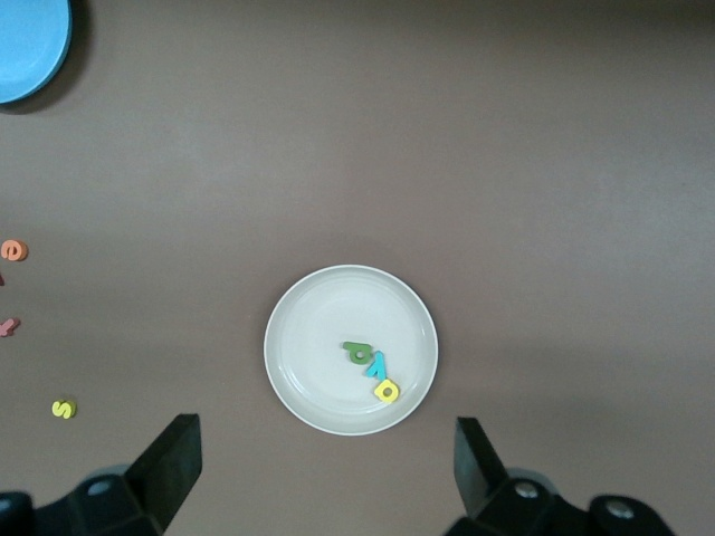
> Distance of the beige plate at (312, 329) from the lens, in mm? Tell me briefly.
508mm or so.
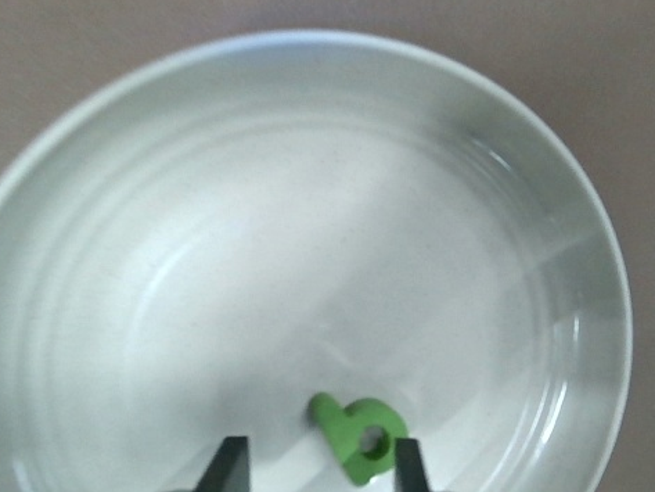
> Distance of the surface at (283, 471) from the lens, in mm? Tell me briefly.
170mm or so.
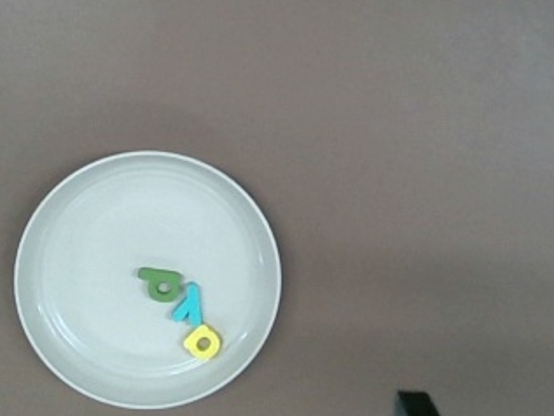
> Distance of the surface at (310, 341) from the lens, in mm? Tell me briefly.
552mm or so.
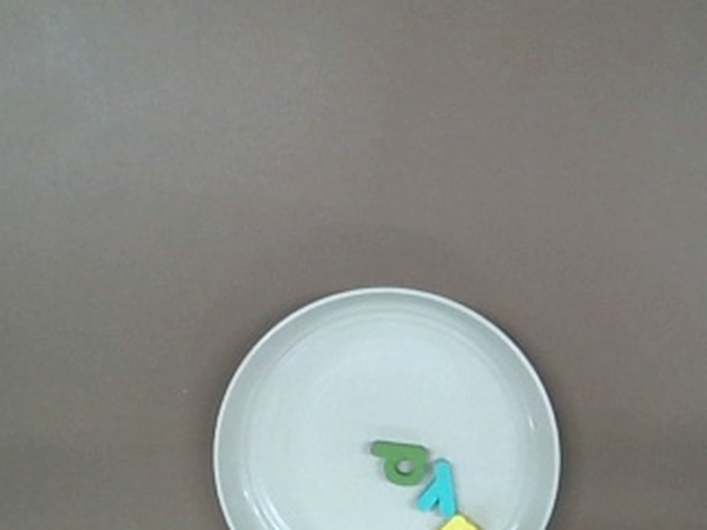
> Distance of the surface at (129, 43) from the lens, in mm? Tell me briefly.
521mm or so.
